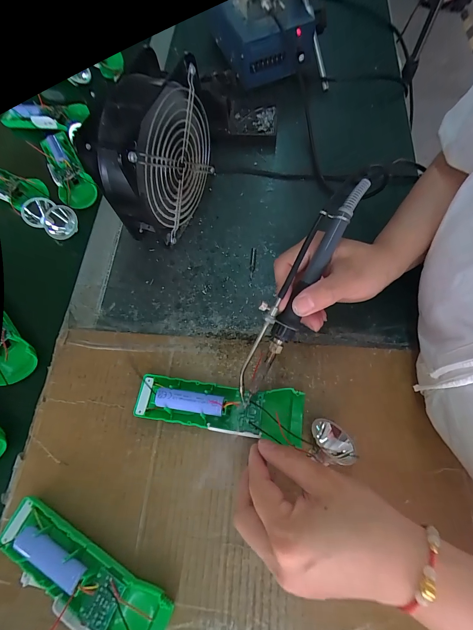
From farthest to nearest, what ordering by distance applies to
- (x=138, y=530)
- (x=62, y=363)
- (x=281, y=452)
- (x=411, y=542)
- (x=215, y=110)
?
(x=215, y=110) → (x=62, y=363) → (x=138, y=530) → (x=281, y=452) → (x=411, y=542)

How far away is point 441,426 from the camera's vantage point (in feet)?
0.797

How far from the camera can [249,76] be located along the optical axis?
370 millimetres

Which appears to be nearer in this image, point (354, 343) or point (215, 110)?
point (354, 343)

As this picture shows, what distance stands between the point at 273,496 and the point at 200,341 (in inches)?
6.67

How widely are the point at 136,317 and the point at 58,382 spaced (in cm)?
10.3

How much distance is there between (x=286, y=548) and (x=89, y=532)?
7.52 inches

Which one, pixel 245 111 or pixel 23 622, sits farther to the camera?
pixel 245 111

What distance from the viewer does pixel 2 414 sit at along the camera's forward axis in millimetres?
328

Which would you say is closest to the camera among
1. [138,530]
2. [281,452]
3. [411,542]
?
[411,542]

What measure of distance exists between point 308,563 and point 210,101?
42.2 centimetres

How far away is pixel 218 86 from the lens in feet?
1.039

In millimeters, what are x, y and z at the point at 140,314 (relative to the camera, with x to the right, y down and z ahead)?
(-111, -1, 336)

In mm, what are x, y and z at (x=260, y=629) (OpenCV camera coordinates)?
(19, 246, 228)

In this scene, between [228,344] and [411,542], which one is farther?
[228,344]

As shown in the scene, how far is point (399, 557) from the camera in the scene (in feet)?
0.521

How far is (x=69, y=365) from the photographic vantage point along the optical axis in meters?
0.308

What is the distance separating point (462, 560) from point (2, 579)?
0.346 m

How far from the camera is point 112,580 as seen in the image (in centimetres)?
22.5

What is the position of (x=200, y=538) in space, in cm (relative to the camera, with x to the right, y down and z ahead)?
(-3.1, 19.5, 25.2)

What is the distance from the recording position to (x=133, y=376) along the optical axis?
0.305 meters

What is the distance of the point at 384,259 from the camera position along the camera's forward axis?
25.2 centimetres

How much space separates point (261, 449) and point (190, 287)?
0.196 metres
